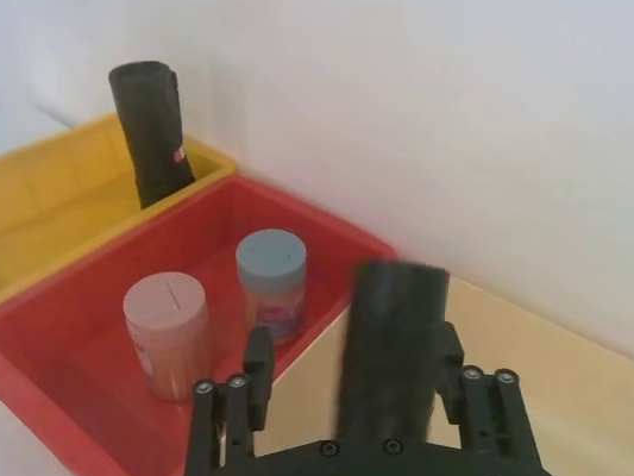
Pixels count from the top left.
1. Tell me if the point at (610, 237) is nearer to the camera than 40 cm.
yes
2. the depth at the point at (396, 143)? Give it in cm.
33.1
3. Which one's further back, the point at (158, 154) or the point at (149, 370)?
point at (158, 154)
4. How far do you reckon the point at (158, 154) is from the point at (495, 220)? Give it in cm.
26.6
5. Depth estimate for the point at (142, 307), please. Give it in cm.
28.5
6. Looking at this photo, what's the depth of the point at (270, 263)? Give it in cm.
31.9
